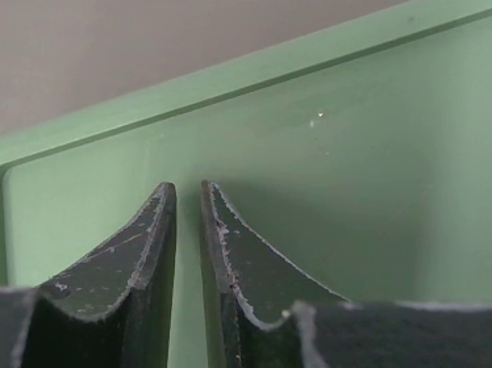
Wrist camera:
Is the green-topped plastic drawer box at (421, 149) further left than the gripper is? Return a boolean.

false

